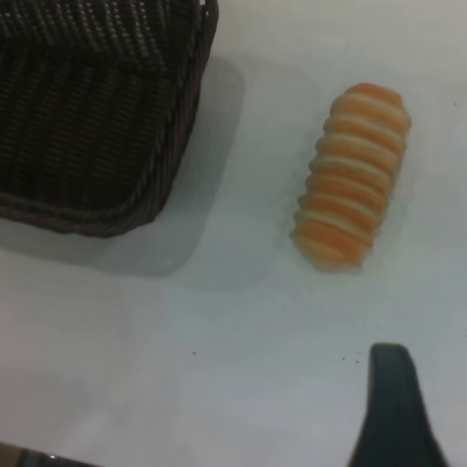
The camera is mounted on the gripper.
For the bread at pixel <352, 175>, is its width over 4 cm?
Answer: Yes.
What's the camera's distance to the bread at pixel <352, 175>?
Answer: Approx. 0.418 m.
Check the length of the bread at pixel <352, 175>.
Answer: Approx. 0.145 m.
